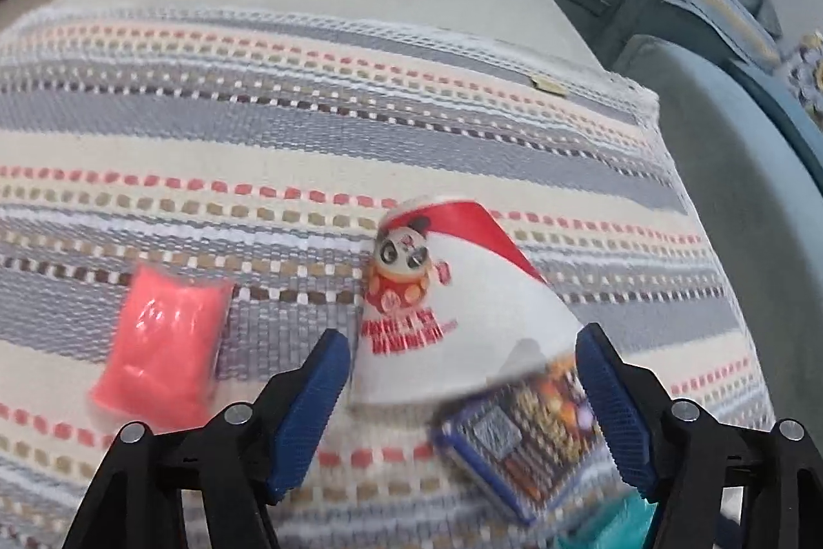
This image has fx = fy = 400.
- The striped cloth at (271, 115) is staying where it is; to get the pink packet at (164, 345) there, must it go farther from the camera or closer to it?
- Farther.
- If someone dragged the striped cloth at (271, 115) to the white paper cup, would that drag bring the object closer to the camera or farther from it?
- Closer.
- Relative to the teal packet at (607, 542), is the striped cloth at (271, 115) closer to or farther from the camera?
- Farther.
- What horizontal direction, left or right, takes the white paper cup to the teal packet at (607, 542) in this picture?
- Right.
- Does the white paper cup exceed the width that fits between gripper fingers opened to 51mm? True or false?
- True.
- To head to the striped cloth at (271, 115), should the pink packet at (164, 345) move down or up in the image?
- Up.
- The printed box at (523, 445) is where the striped cloth at (271, 115) has to end up. Which way does it move, left or right?
- Right.
